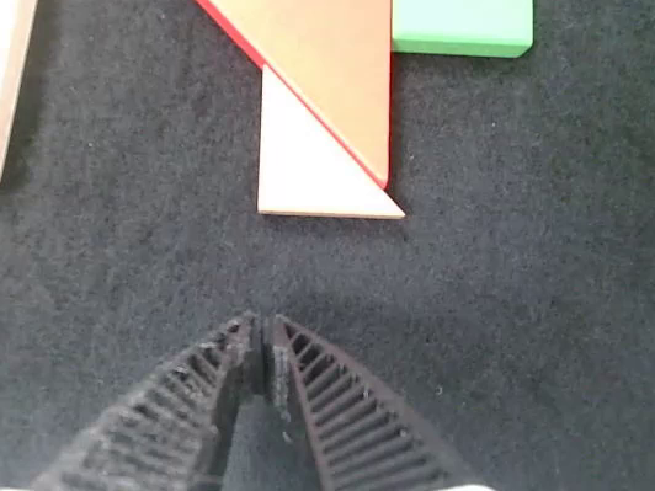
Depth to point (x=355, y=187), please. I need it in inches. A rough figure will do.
About 5 in from the camera.

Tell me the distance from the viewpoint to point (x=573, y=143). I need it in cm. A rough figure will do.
The depth is 15 cm.

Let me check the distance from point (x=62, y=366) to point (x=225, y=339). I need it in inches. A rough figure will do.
It comes to 2 in.

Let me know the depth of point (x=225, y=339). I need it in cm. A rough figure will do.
11 cm from the camera.

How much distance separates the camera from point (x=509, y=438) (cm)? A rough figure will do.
About 14 cm.

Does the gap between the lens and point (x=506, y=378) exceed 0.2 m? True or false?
false

